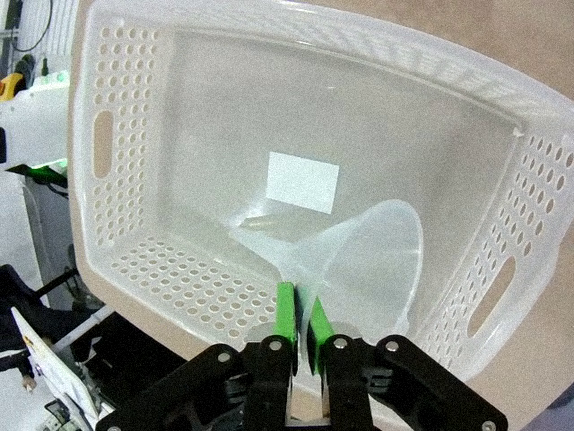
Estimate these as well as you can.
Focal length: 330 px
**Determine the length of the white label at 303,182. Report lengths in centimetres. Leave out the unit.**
5.0

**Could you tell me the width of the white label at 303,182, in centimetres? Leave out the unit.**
3.5

